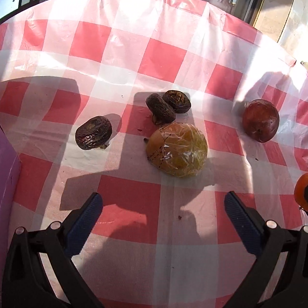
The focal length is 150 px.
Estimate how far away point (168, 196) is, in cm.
13.1
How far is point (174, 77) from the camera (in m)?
0.199
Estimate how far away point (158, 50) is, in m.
0.168
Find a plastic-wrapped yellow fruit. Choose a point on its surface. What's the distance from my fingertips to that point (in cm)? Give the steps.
Where the fingertips would meet: at (163, 191), depth ≈ 13.1 cm
Plastic-wrapped yellow fruit: at (177, 149), depth ≈ 13.3 cm
Ahead = object depth − fingertip depth = 13.3 − 13.1 = 0.2 cm
Right of the fingertips ≈ 1.2 cm
Down from the fingertips ≈ -3.7 cm
Straight-line distance = √(ahead² + right² + down²) = √(0.2² + 1.2² + (-3.7)²) = 3.9 cm
